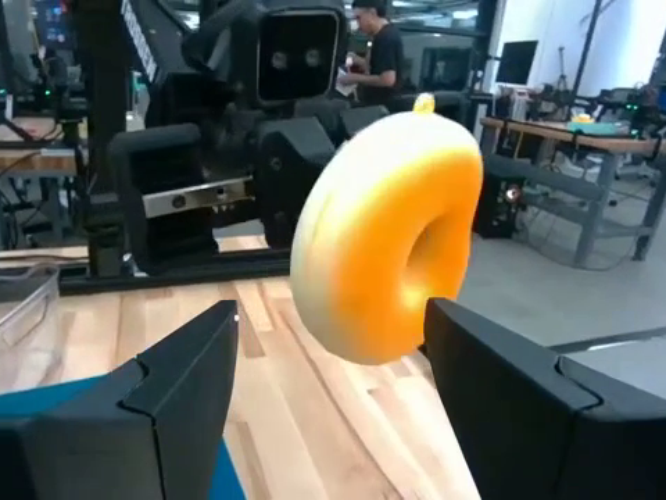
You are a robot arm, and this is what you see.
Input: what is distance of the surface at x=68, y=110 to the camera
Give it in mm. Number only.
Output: 1482
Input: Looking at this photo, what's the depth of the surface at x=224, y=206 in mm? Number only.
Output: 206
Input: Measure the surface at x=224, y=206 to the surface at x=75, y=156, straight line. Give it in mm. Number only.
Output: 1520
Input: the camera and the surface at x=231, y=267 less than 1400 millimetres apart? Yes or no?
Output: yes
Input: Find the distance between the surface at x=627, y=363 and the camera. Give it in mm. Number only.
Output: 2164
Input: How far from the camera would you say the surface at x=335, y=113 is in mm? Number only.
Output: 223
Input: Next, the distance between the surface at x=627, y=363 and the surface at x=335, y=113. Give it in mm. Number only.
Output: 2438
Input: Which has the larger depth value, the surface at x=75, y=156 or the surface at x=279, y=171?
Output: surface at x=75, y=156
